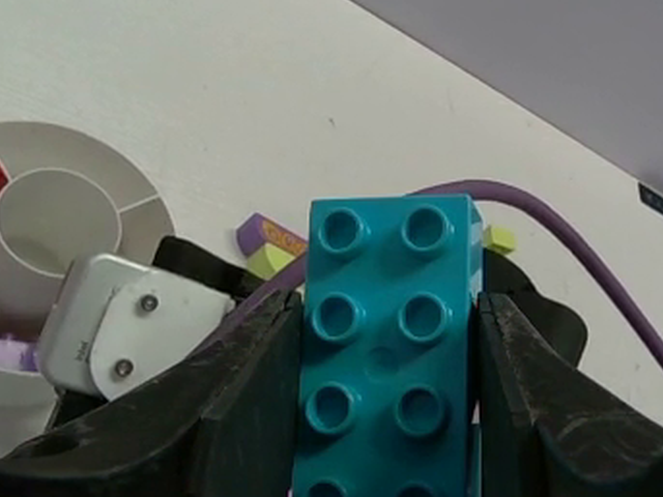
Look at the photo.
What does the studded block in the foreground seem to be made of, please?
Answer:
Hard, shiny plastic
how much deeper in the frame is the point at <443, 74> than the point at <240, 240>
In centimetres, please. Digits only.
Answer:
23.9
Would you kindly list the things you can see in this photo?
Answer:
I can see a teal toy brick between dark gripper fingers, small purple and yellow-green pieces, a purple cable, a silver camera-like device and a round grey container on a white surface.
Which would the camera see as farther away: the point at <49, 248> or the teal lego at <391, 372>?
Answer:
point at <49, 248>
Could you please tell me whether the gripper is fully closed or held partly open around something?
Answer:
The gripper is partly open, with its fingers on either side of an object.
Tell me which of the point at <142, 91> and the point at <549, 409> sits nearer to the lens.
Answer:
point at <549, 409>
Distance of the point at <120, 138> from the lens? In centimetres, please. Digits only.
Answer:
58.7
